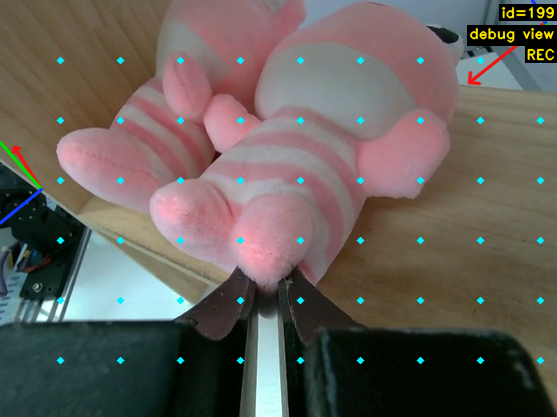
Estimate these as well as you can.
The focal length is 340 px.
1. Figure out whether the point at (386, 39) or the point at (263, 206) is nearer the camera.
point at (263, 206)
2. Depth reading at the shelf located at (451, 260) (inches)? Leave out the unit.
6.9
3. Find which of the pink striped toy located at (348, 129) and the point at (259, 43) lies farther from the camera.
point at (259, 43)
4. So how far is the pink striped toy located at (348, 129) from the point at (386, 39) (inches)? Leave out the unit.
1.8
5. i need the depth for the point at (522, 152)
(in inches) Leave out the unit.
7.8
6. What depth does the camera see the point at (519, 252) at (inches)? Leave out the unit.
6.6
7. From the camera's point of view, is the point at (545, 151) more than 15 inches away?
no
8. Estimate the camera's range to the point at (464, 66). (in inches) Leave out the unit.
22.0
